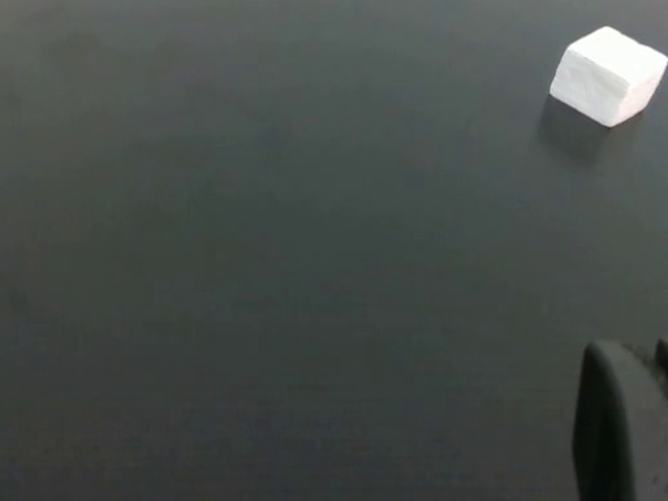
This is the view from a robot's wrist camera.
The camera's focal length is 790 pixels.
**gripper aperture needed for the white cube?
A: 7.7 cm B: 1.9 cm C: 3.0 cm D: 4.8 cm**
D

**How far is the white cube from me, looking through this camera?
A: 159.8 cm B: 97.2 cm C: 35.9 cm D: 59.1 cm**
C

